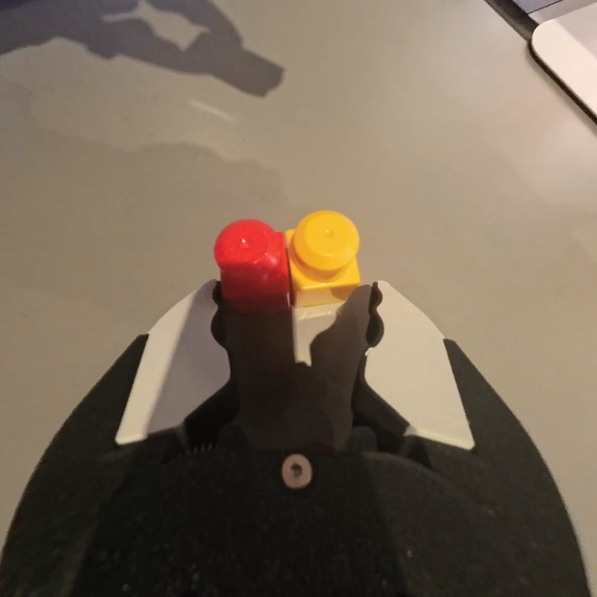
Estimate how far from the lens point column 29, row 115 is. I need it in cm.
18.2 cm

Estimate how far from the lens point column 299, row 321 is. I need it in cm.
14.8 cm

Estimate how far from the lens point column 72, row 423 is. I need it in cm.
6.0 cm

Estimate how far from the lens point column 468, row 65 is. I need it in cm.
19.9 cm

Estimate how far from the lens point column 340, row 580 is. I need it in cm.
3.7 cm

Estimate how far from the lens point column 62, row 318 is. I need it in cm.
14.7 cm

